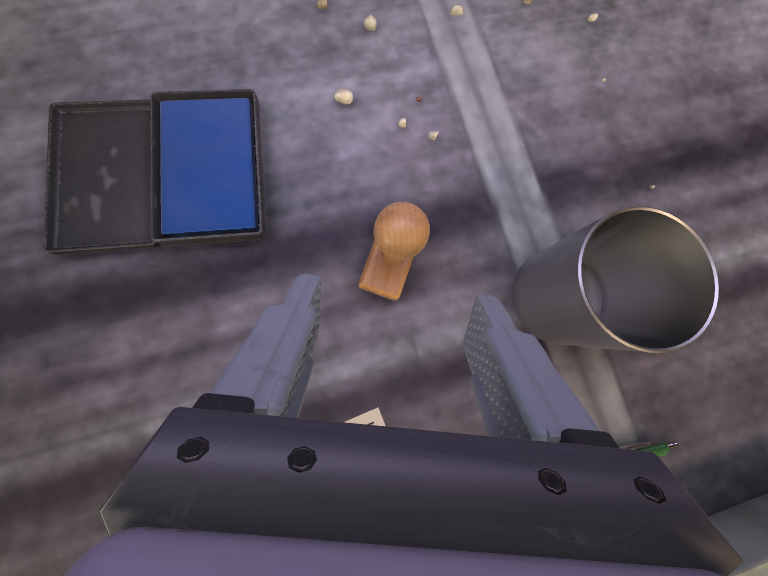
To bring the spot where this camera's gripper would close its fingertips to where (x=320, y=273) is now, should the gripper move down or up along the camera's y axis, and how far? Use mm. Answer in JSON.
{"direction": "up", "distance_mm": 21}

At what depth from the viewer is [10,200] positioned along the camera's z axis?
0.24 m

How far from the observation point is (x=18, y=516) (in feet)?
0.69

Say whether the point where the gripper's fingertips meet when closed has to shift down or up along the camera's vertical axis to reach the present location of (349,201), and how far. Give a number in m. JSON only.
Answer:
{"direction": "up", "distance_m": 0.076}

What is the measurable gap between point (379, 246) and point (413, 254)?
19 mm

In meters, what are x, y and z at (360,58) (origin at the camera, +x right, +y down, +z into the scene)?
(-0.019, -0.186, 0.274)

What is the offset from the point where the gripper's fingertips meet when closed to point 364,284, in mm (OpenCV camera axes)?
(-18, -13, 77)

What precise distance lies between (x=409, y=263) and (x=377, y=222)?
59mm

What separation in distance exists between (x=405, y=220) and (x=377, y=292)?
7.0 centimetres

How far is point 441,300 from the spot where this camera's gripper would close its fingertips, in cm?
10.4

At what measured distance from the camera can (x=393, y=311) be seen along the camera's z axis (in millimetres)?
246

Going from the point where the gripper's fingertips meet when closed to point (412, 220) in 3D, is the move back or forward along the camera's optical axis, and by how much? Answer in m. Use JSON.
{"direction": "forward", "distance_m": 0.024}

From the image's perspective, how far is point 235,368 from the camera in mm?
87

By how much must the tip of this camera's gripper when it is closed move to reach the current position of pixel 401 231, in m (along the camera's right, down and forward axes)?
(0.004, -0.040, 0.024)

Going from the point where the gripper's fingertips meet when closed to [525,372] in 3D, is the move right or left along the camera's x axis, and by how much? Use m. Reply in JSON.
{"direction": "right", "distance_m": 0.038}

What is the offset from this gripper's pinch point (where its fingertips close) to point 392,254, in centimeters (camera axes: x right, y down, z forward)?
(0.0, -2.9, 3.3)

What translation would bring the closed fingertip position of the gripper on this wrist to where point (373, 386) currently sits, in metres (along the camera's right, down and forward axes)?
(-0.012, 0.058, 0.084)

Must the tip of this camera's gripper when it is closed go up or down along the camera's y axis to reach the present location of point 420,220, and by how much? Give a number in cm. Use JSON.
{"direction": "up", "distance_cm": 4.7}

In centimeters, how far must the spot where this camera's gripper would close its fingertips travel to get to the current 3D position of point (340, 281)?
10.1

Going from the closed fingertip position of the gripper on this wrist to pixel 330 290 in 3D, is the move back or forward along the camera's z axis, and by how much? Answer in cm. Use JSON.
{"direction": "forward", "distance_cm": 9.2}
